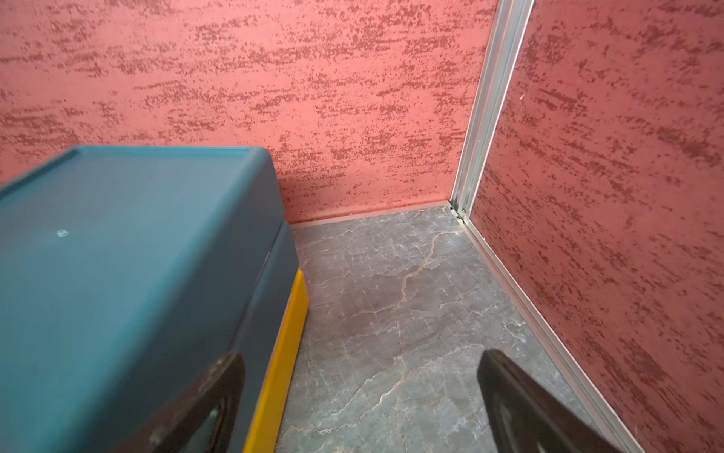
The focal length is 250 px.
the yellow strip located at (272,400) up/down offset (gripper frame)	down: 154 mm
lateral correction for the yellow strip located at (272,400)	left
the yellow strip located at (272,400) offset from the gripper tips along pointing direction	78 mm
